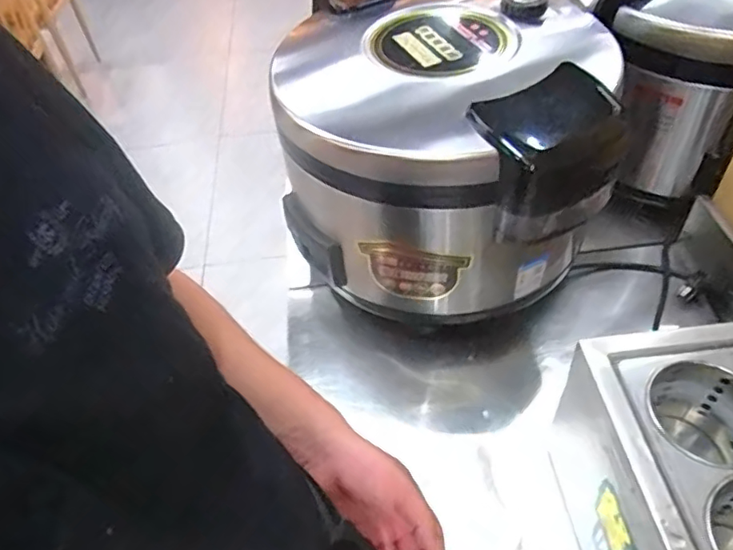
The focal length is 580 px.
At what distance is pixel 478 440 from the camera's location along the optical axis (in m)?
0.750

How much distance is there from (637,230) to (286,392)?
2.375 feet

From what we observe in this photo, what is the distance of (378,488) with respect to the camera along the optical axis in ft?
1.562

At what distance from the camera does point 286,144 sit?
733 millimetres

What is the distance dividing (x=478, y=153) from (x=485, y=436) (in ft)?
1.191

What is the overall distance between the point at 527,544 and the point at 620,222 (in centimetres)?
56.6

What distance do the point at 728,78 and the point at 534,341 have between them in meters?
0.445

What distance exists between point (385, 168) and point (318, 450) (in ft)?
1.025

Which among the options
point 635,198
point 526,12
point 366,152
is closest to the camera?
point 366,152

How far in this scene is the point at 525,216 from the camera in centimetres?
64.0

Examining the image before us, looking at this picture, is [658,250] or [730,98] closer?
[730,98]

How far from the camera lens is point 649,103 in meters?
0.872

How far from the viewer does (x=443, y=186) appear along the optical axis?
64.4 cm

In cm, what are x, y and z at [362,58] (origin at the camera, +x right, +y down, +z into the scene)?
(-0.5, -28.9, 77.6)

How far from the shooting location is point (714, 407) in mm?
583

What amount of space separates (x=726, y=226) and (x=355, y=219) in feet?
1.856

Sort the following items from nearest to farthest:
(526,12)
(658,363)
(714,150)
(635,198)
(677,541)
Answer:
(677,541)
(658,363)
(526,12)
(714,150)
(635,198)

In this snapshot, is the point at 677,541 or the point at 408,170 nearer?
the point at 677,541

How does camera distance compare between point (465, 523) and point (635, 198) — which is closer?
point (465, 523)

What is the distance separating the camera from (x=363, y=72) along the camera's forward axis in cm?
78.8

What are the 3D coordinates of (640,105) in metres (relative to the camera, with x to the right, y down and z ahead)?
(0.416, -0.257, 0.881)

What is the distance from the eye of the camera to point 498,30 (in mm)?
773

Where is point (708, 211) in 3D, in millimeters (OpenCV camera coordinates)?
(523, -97, 891)
